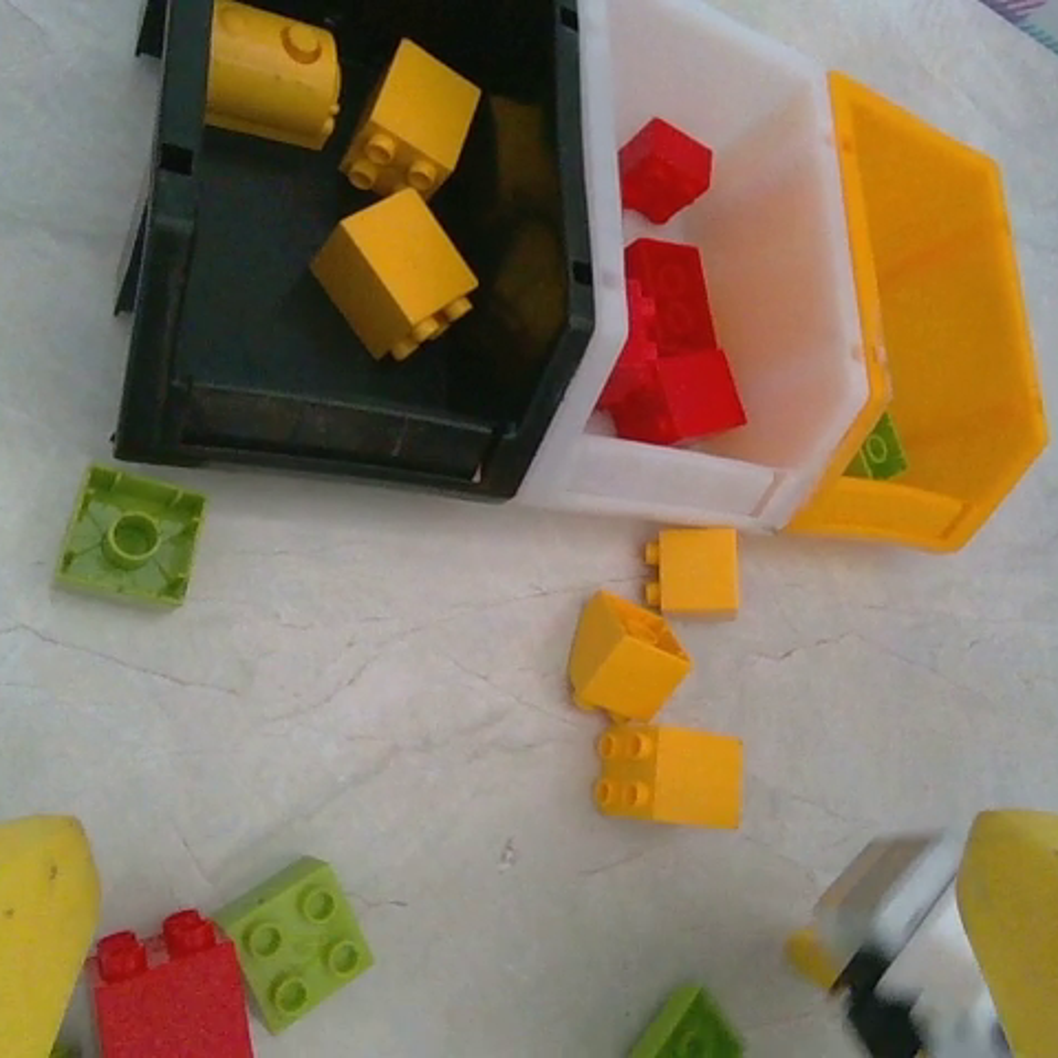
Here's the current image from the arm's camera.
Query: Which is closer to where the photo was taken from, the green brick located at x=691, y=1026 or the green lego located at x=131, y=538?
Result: the green lego
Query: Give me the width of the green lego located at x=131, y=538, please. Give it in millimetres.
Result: 33 millimetres
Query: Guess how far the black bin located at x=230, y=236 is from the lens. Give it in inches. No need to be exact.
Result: 11 inches
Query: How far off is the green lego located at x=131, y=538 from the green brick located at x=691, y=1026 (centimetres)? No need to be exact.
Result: 25 centimetres
